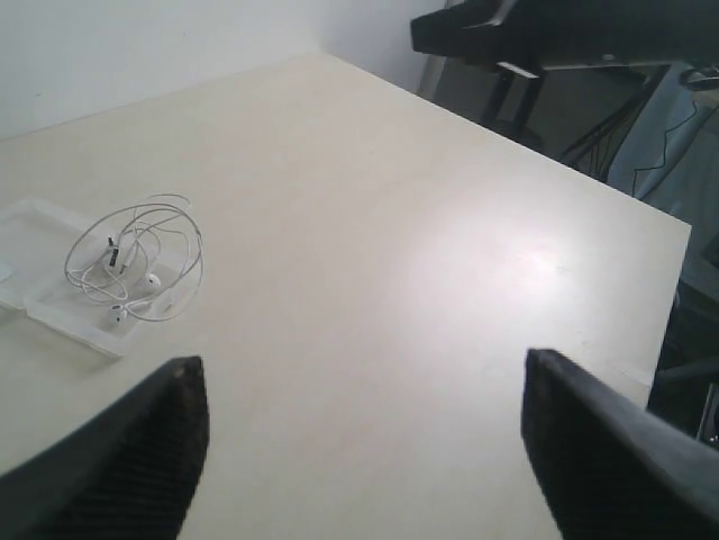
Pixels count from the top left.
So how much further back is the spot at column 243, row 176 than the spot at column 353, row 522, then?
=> My estimate is 28.6 centimeters.
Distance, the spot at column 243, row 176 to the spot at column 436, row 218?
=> My estimate is 24.0 centimeters.
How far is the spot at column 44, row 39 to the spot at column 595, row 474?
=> Roughly 67.2 centimeters.
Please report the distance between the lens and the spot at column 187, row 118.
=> 73.4 centimeters or so.
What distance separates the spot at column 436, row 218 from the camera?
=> It's about 68.2 centimeters away.
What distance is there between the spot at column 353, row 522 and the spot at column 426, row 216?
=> About 38.9 centimeters, straight-line.
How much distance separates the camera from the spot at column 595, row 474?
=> 8.8 centimeters, roughly.
